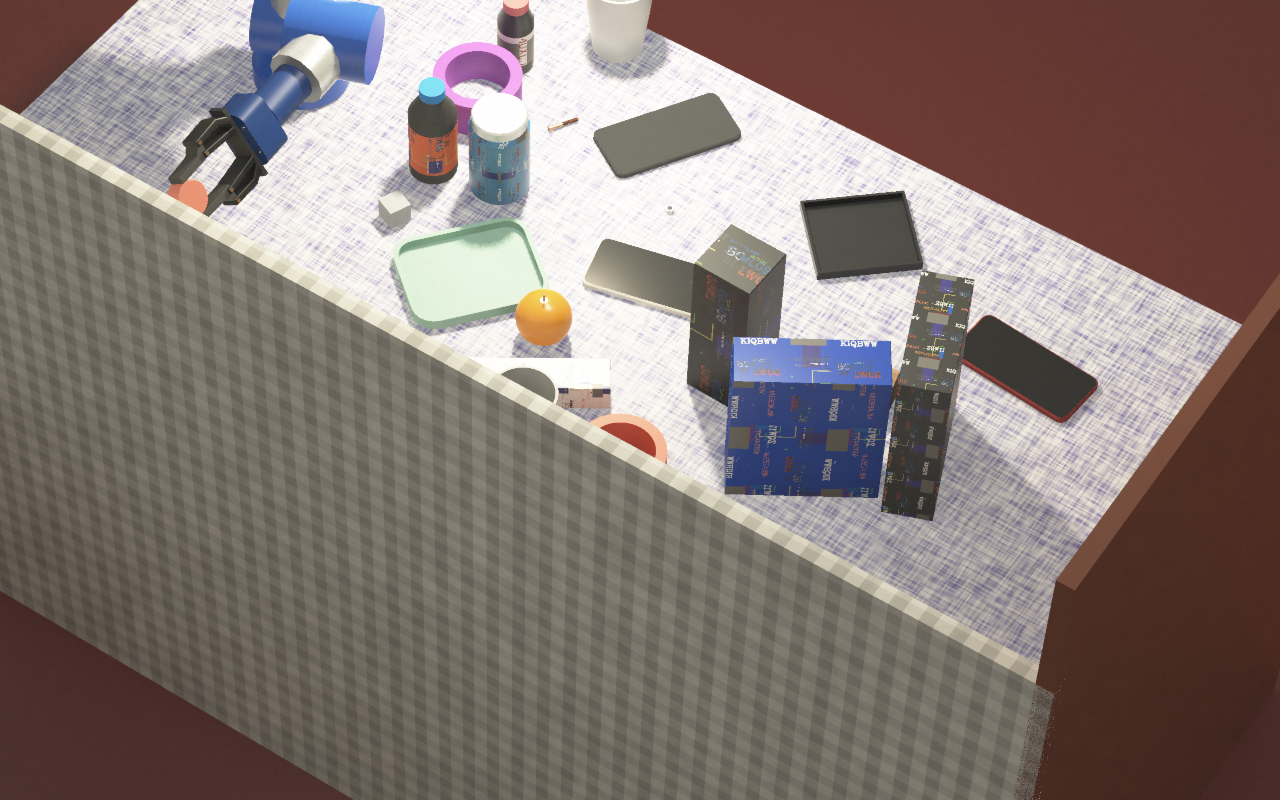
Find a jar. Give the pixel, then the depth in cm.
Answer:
(499,149), 432.4 cm

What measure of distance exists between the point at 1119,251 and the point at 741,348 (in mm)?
1301

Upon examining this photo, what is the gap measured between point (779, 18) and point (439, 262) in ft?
4.094

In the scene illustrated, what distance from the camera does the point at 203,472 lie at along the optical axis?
4294 mm

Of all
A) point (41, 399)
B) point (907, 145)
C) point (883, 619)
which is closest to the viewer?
point (883, 619)

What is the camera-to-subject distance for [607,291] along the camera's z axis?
4.325m

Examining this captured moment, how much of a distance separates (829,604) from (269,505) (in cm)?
79.0

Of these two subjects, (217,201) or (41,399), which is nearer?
(217,201)

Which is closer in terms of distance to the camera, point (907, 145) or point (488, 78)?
point (488, 78)

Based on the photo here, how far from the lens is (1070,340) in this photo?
14.134 feet

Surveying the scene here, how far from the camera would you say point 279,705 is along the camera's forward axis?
4580 millimetres

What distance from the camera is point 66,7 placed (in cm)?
542.9

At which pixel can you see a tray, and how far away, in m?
(861,235), 4.390 m

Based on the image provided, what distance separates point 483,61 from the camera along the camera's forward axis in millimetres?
4502

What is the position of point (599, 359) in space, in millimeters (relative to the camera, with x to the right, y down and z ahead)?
(-44, -44, 4227)

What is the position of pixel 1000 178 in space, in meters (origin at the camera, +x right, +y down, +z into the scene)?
(0.494, -0.303, 5.283)

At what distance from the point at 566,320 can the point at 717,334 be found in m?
0.192

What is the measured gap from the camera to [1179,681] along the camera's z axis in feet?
13.705

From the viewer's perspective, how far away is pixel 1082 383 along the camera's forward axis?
4260 mm
